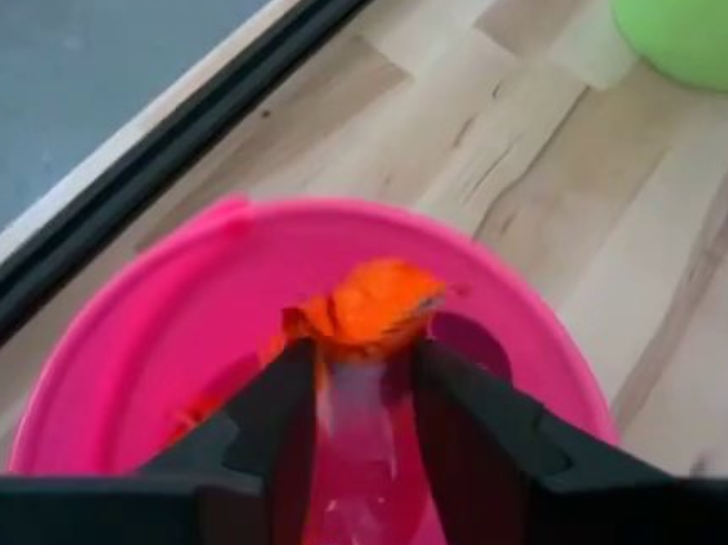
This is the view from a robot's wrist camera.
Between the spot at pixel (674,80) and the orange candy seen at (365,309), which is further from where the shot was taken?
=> spot at pixel (674,80)
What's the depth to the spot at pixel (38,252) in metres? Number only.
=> 0.230
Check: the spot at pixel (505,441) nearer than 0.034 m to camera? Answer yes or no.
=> no
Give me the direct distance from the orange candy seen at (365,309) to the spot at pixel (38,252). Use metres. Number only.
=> 0.191
